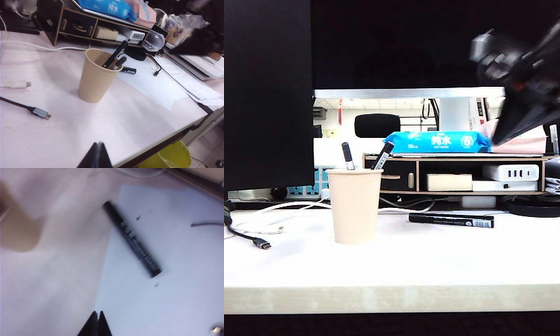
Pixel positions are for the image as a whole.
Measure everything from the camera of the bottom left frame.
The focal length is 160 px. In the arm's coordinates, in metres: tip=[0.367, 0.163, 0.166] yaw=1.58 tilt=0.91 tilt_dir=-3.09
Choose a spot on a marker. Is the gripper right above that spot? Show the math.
Marker: pixel (131, 239)
Spot straight below the gripper: (113, 312)
Gap right in the image ≈ 0.026 m
Gap up in the image ≈ 0.102 m
Image right, in the arm's axes = (cos(yaw), sin(yaw)) = (cos(1.58), sin(1.58)) = (-0.009, 1.000)
Image up, in the arm's axes = (-sin(yaw), cos(yaw)) = (-1.000, -0.009)
Move = gap right × image right + gap up × image up = 0.026 × (-0.009, 1.000) + 0.102 × (-1.000, -0.009) = (-0.102, 0.025) m
New position = tip + move = (0.367, 0.163) + (-0.102, 0.025) = (0.265, 0.188) m
Length of the move = √((-0.102)² + 0.025²) = 0.105 m
Lined up (within 0.02 m)? 0.105 ≥ 0.02, so no
